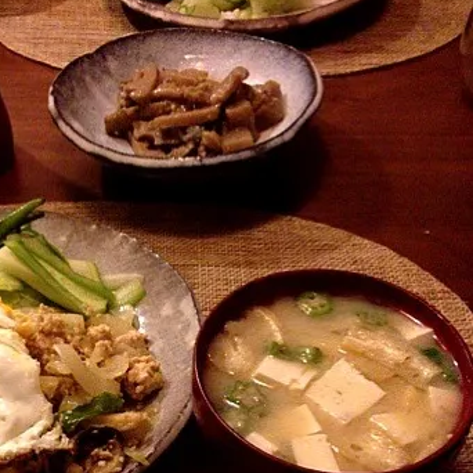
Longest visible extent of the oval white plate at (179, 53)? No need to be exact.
16cm.
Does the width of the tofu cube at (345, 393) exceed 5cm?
No.
